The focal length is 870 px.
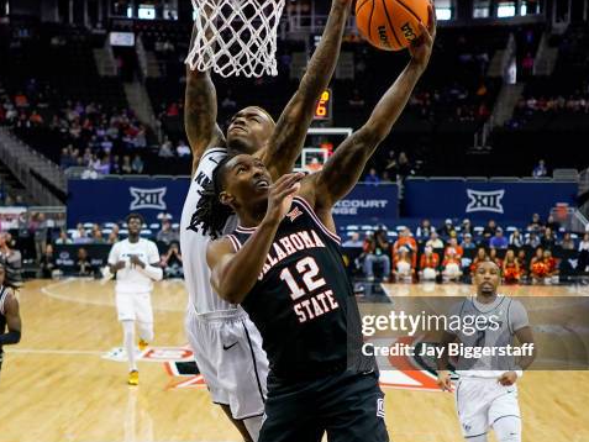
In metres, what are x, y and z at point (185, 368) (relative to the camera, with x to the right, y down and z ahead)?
(-1.35, 1.83, 10.79)

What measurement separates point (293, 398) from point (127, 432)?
15.4ft

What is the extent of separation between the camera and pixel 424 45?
3.89 metres

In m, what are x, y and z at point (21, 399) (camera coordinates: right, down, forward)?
(-2.83, 1.85, 9.00)

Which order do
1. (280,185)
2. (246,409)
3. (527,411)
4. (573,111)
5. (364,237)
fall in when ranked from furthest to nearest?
(573,111), (364,237), (527,411), (246,409), (280,185)

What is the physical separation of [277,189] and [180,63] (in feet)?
99.9

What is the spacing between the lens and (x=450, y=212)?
2360 cm

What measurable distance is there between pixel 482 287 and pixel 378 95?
83.0 feet

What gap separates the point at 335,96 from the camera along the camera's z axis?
102 feet

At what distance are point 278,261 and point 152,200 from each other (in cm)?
2054

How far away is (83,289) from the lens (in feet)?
65.0

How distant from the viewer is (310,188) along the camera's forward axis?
368cm

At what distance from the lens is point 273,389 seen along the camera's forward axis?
11.5 feet

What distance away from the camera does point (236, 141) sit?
13.7 feet

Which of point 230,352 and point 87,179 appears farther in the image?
point 87,179

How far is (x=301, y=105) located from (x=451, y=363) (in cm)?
256

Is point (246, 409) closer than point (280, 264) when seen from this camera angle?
No

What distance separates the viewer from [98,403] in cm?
885

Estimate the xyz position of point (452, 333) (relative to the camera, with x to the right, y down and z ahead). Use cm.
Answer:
(103, 74, 572)

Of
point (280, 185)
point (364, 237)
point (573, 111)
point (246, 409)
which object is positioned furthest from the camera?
point (573, 111)

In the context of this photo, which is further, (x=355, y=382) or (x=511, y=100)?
(x=511, y=100)

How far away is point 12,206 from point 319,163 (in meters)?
10.9

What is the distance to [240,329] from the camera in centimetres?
426
